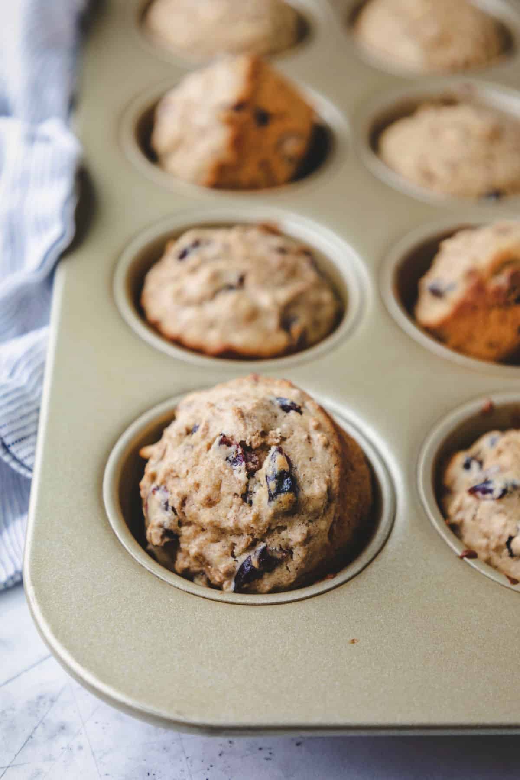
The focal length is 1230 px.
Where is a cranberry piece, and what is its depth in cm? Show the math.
Location: (280, 480)
Opposite edges: (275, 447), (285, 510)
Size in pixels = sqrt((285 - 275)**2 + (510 - 447)**2) = 64 px
Real size ~ 1.5 cm
Depth = focal length * real size / size in pixels = 1230 * 1.5 / 64 = 28.8 cm
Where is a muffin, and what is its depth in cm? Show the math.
Location: (255, 488)
Opposite edges: (142, 479), (370, 499)
Size in pixels = sqrt((370 - 142)**2 + (499 - 479)**2) = 229 px
Real size ~ 5.6 cm
Depth = focal length * real size / size in pixels = 1230 * 5.6 / 229 = 30.1 cm
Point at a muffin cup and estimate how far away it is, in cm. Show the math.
Location: (134, 517)
Opposite edges: (103, 489), (386, 536)
Size in pixels = sqrt((386 - 103)**2 + (536 - 489)**2) = 287 px
Real size ~ 7.4 cm
Depth = focal length * real size / size in pixels = 1230 * 7.4 / 287 = 31.7 cm
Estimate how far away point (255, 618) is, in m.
0.287
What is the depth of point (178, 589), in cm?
29.3
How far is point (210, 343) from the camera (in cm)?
35.9
